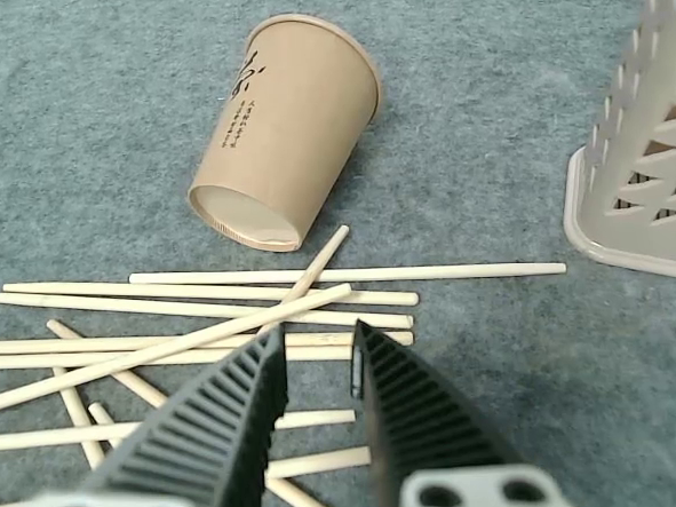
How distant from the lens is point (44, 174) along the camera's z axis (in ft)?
0.918

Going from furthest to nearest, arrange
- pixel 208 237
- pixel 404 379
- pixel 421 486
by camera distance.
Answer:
1. pixel 208 237
2. pixel 404 379
3. pixel 421 486

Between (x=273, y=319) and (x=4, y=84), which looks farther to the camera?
(x=4, y=84)

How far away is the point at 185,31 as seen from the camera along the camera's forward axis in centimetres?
34.1

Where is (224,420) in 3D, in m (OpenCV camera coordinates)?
(-0.020, 0.029, 0.090)

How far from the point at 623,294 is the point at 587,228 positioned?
0.096 feet

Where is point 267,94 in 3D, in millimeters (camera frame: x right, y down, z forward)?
(-28, -64, 207)

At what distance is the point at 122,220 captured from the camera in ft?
0.841

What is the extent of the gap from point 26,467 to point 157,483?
0.157 meters

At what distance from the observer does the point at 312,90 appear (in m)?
0.208

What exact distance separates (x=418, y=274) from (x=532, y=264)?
0.047m

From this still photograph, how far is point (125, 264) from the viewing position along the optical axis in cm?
24.1

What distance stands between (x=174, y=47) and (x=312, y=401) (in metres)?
0.251

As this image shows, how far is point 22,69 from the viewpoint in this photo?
33.5 cm

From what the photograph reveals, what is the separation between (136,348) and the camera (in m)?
0.211

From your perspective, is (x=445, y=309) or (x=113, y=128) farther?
(x=113, y=128)

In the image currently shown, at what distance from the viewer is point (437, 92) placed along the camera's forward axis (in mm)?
278

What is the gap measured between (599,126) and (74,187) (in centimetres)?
25.0

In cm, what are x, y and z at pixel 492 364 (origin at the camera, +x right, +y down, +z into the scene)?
(5.8, 4.2, 19.6)

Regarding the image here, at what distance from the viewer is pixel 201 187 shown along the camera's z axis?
20.5cm

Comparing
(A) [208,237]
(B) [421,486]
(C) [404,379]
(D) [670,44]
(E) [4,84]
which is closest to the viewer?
(B) [421,486]

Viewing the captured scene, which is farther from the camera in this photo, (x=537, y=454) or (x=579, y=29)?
(x=579, y=29)

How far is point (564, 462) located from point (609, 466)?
0.014 meters
